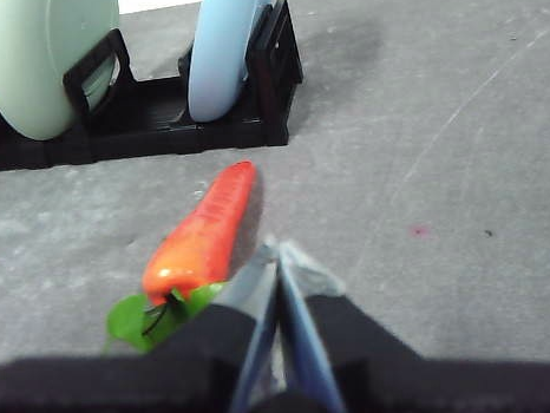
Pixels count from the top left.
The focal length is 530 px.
Operator: distance gripper fingertips→the green plate at (47,17)?
(1) 0.326m
(2) 0.162m
Robot: (1) 0.326m
Operator: Should the hand be moved left or right to match up with the carrot at (202,237)?
(1) left
(2) right
Robot: (1) left
Operator: At what distance from the camera does the carrot at (202,237) appear?
(1) 0.290m
(2) 0.460m
(3) 0.115m
(4) 0.182m
Robot: (1) 0.290m
